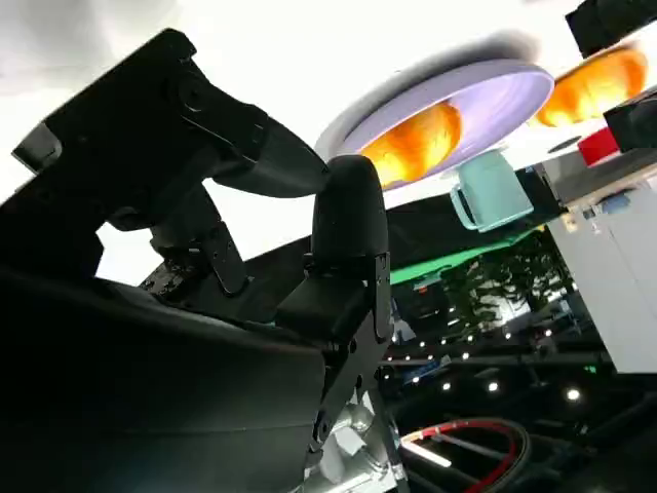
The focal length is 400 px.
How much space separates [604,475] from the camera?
134.34 inches

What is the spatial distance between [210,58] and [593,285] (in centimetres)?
291.0

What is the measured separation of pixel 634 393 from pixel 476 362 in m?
1.640

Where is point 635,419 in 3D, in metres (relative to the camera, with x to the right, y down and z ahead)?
(2.933, 1.624, 3.810)

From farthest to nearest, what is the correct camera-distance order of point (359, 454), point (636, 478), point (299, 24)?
1. point (636, 478)
2. point (359, 454)
3. point (299, 24)

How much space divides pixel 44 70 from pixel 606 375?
5287mm

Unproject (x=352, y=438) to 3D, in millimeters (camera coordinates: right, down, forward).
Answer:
(98, 788, 1677)

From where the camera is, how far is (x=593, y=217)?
7.718 ft

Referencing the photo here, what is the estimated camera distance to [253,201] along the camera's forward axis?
382 millimetres

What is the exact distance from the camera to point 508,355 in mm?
4916

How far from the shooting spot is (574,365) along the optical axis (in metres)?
4.457

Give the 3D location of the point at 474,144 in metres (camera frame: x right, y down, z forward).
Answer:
(0.151, -0.110, 0.415)

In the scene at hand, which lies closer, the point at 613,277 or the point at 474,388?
the point at 613,277

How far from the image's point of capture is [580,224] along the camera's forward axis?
2448 mm

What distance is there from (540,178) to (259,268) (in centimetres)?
83.9

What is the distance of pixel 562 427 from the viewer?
415.7 centimetres

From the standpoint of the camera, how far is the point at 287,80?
226mm

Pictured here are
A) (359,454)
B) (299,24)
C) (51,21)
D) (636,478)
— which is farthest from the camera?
(636,478)

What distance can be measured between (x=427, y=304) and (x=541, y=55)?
351.6 cm

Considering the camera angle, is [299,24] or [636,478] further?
[636,478]

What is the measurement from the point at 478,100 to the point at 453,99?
0.037 meters

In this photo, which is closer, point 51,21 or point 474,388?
point 51,21

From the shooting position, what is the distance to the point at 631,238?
2.189 meters
